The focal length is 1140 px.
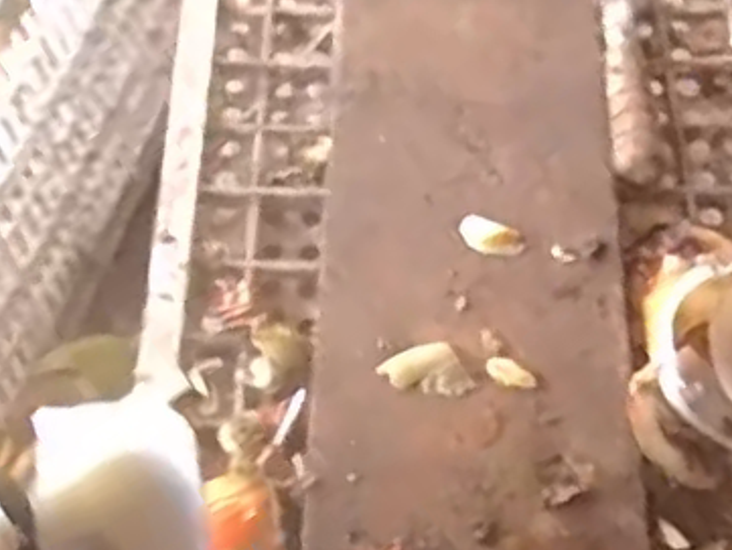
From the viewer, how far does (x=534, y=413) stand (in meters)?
0.468

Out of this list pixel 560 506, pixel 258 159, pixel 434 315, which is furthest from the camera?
pixel 258 159

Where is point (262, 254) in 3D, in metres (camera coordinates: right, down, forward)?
(-0.049, -0.009, 0.536)

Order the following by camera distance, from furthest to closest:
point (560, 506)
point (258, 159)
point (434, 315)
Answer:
1. point (258, 159)
2. point (434, 315)
3. point (560, 506)

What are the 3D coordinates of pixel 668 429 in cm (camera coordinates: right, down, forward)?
(12.5, 6.4, 47.1)

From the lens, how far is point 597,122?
0.562 meters

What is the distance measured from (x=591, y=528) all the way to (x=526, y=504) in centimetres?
2.7

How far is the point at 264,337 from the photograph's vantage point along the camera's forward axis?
50.6 cm

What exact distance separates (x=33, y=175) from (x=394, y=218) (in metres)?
0.302

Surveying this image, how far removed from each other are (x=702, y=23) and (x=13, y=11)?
0.391 meters

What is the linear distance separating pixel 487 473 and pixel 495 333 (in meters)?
0.065

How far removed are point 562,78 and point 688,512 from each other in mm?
234

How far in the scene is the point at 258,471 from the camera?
471mm

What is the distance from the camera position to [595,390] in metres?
0.474

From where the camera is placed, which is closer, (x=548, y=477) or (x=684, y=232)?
(x=548, y=477)

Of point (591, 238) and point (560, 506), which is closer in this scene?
point (560, 506)

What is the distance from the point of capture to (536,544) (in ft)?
1.438

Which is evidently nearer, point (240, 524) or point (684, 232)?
point (240, 524)

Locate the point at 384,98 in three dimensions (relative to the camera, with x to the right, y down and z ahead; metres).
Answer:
(0.009, -0.090, 0.584)

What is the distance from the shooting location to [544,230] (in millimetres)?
525

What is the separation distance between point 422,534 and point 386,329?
0.098 m

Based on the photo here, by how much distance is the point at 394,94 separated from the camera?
1.920ft

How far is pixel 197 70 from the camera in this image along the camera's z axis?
0.603 m
